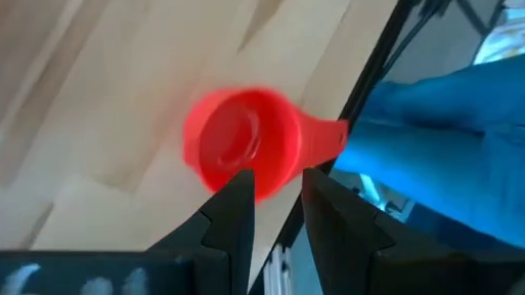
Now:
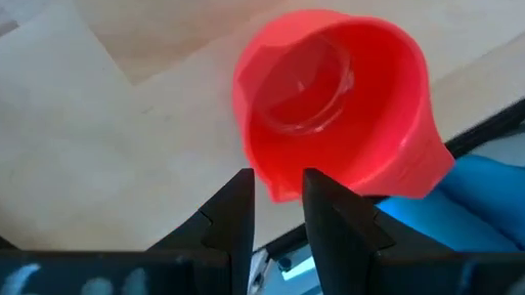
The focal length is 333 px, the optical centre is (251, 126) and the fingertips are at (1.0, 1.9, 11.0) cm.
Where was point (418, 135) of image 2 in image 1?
[304, 131]
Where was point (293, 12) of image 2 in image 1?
[198, 101]
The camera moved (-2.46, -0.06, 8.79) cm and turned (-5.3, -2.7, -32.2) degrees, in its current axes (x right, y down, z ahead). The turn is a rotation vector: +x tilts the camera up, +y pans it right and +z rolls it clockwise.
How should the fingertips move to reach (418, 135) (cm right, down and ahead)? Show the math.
Same point in image 1: (304, 131)
Lens distortion: small
Without the rotation = (304, 131) rotated by (5.3, 2.7, 32.2) degrees = (317, 134)
Disparity in x = 317 - 418 = -101 px
Pixels from centre = 317 - 251 = 66 px
Depth = (focal length × move right - pixels from centre × move ahead) / disparity = (333 × (-2.46) - 66 × 8.79) / (-101) = (-819.18 - 580.14) / (-101) = -1399.32 / (-101) = 13.9 cm
Right of the camera = (x - centre x) × depth / focal length = (418 - 251) × 13.9 / 333 = 7.0 cm
Down from the camera = (y - centre y) × depth / focal length = (135 - 126) × 13.9 / 333 = 0.4 cm
Offset = (right, down, depth) - fingertips = (7.0, 0.4, 13.9) - (1.0, 1.9, 11.0) = (6.0, -1.5, 2.9) cm
Is that point where the fingertips would close? no
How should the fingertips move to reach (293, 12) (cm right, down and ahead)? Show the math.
Same point in image 1: (198, 101)
Lens distortion: small
Without the rotation = (198, 101) rotated by (5.3, 2.7, 32.2) degrees = (243, 51)
Disparity in x = 243 - 293 = -50 px
Pixels from centre = 243 - 251 = -8 px
Depth = (focal length × move right - pixels from centre × move ahead) / disparity = (333 × (-2.46) - (-8) × 8.79) / (-50) = (-819.18 - (-70.32)) / (-50) = -748.86 / (-50) = 15.0 cm
Right of the camera = (x - centre x) × depth / focal length = (293 - 251) × 15.0 / 333 = 1.9 cm
Down from the camera = (y - centre y) × depth / focal length = (12 - 126) × 15.0 / 333 = -5.1 cm
Offset = (right, down, depth) - fingertips = (1.9, -5.1, 15.0) - (1.0, 1.9, 11.0) = (0.9, -7.0, 4.0) cm
Is that point where the fingertips would close? no
